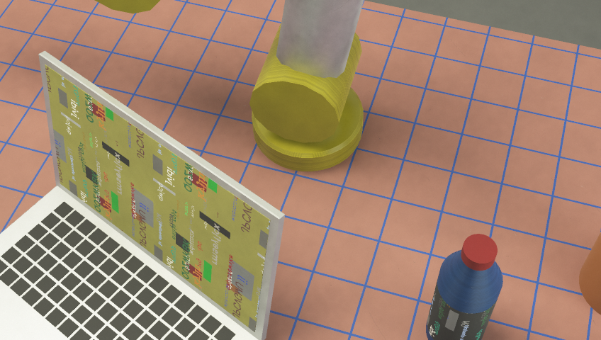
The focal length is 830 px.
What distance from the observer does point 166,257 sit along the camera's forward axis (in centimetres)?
88.6

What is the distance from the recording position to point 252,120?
3.262 ft

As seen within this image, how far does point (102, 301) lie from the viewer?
0.879 meters

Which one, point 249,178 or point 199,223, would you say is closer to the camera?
point 199,223

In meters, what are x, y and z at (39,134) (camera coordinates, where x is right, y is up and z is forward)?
(-0.323, 0.044, 1.027)

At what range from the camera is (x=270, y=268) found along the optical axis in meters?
0.766

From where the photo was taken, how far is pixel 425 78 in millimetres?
1071

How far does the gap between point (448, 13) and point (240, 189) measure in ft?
5.297

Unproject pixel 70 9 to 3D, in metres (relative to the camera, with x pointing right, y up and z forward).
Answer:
(-0.319, 0.223, 1.155)

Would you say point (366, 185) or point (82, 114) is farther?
point (366, 185)

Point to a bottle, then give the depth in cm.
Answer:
[465,292], 74.8 cm

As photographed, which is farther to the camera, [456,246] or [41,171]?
[41,171]

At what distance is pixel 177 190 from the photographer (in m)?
0.798

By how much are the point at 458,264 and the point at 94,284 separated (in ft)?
1.287

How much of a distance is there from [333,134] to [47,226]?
34.2cm

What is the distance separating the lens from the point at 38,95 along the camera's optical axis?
106.4 centimetres

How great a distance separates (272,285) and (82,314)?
0.725 feet

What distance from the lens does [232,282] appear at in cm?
82.3
